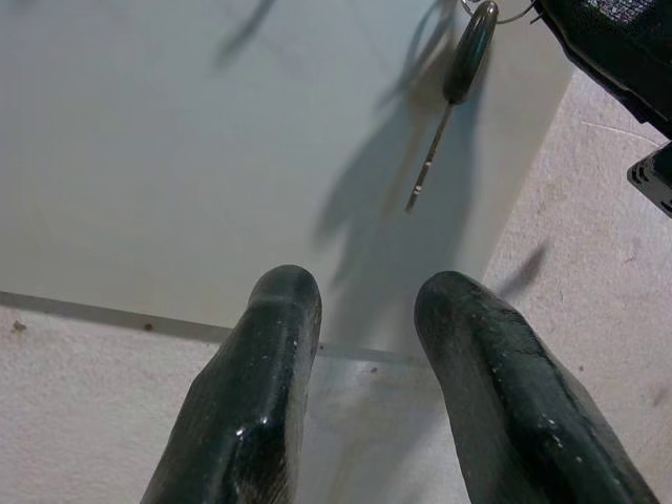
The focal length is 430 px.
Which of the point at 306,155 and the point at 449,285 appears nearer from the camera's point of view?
the point at 449,285

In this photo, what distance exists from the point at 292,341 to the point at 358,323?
144 millimetres

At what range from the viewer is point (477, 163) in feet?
0.624

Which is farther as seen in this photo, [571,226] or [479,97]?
[571,226]

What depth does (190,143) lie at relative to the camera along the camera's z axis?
159 mm

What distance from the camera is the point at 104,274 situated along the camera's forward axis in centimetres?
17.4

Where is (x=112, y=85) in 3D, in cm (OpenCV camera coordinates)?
(-7.8, -5.7, 14.6)

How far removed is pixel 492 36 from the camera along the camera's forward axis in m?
0.169

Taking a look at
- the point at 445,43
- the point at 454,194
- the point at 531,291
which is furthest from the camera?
the point at 531,291

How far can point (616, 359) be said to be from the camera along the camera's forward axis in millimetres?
270

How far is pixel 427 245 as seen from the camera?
0.661 ft

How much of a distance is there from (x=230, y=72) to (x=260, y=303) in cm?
10.7

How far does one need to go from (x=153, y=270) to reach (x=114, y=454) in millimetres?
105

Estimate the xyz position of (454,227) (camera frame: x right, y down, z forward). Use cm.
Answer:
(5.4, -1.1, 20.1)

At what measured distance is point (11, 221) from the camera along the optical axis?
15.7 cm

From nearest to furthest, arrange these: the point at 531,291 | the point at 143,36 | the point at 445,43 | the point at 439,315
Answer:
the point at 439,315
the point at 143,36
the point at 445,43
the point at 531,291

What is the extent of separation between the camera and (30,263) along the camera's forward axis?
16.5 centimetres

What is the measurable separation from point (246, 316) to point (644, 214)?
0.234 meters

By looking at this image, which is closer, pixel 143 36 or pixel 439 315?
pixel 439 315

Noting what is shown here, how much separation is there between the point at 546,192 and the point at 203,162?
15.8 centimetres

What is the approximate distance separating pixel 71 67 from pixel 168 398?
0.481ft

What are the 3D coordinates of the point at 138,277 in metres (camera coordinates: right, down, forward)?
(-0.084, 0.011, 0.177)

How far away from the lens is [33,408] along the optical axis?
0.192 m
